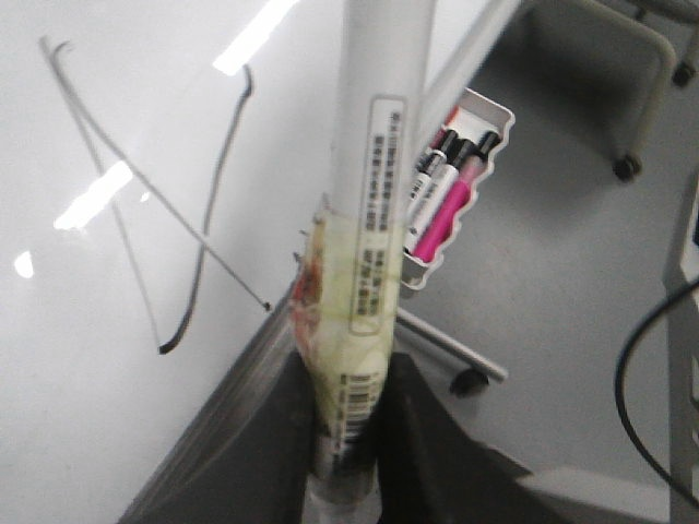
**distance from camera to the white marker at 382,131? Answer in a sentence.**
The white marker at 382,131 sits 7.7 cm from the camera.

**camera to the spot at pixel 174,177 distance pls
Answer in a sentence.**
The distance from the camera to the spot at pixel 174,177 is 19.7 cm.

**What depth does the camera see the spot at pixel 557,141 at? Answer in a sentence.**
The spot at pixel 557,141 lies at roughly 156.7 cm from the camera.

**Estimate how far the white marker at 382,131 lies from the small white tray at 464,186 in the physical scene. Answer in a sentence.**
The direct distance between the small white tray at 464,186 and the white marker at 382,131 works out to 42.7 cm.

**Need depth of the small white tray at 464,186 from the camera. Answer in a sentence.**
The distance from the camera to the small white tray at 464,186 comes out to 49.1 cm.

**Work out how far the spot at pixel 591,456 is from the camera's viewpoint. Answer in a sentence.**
Seen from the camera, the spot at pixel 591,456 lies at a depth of 115.5 cm.

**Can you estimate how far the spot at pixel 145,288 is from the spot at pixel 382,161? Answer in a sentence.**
Measured in 3D, the distance from the spot at pixel 382,161 to the spot at pixel 145,288 is 13.7 cm.

